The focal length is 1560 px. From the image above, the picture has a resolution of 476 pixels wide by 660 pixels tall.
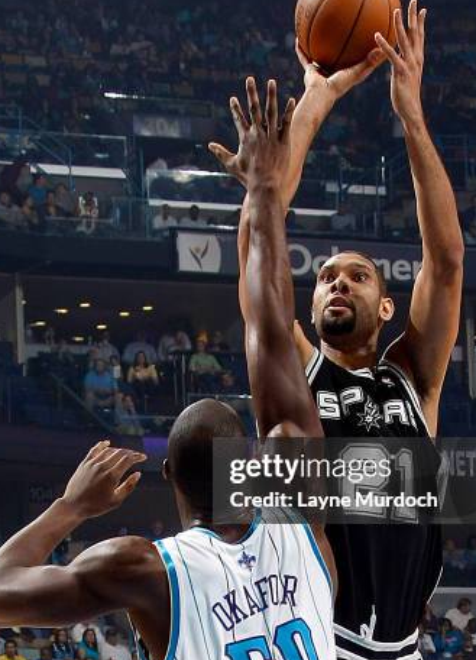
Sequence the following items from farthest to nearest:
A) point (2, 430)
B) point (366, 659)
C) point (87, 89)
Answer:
point (87, 89) > point (2, 430) > point (366, 659)

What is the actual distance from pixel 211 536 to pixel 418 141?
6.00 feet

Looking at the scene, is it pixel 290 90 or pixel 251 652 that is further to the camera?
pixel 290 90

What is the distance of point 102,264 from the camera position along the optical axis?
67.5 feet

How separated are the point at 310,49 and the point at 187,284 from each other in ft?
55.5

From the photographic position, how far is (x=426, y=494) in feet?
15.8

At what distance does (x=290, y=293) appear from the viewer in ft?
11.9

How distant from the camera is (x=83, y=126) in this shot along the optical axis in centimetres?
2222

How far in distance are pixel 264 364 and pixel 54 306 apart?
1924 centimetres

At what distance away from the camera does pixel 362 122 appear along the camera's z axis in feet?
79.5

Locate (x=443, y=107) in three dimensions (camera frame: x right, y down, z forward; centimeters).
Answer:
(321, -347, 2436)

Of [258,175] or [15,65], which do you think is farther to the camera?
[15,65]

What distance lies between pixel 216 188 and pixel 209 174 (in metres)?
0.21

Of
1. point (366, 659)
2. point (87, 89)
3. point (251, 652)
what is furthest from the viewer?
point (87, 89)

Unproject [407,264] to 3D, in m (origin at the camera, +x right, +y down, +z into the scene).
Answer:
(2.29, -0.89, 21.10)

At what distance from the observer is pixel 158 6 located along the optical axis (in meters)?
26.4

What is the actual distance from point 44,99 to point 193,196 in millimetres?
3391

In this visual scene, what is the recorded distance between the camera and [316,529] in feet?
11.8

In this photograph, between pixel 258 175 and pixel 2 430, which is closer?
pixel 258 175

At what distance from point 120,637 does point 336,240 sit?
708 centimetres

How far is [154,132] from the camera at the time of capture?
22755 millimetres

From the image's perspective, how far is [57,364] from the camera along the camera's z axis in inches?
763

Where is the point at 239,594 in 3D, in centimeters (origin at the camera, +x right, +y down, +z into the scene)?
(0, 56, 332)
